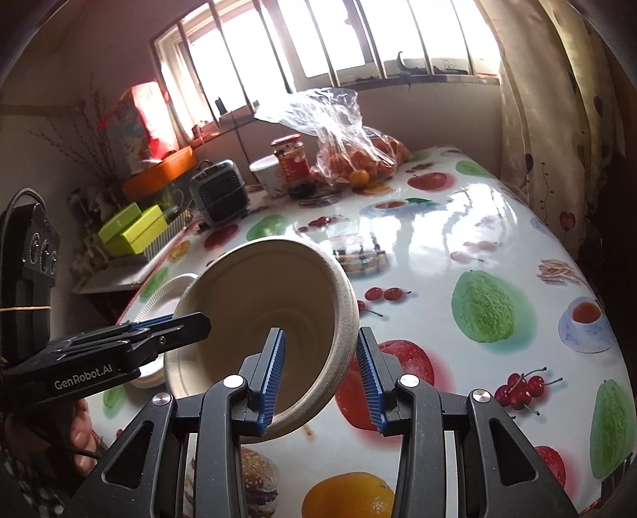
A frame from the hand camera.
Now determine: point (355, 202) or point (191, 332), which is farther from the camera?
point (355, 202)
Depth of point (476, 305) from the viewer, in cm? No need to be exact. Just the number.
20
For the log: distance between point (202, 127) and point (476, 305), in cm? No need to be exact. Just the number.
95
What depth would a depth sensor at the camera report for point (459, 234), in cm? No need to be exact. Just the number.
28
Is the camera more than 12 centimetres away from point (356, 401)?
yes
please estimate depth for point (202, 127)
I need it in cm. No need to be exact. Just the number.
71
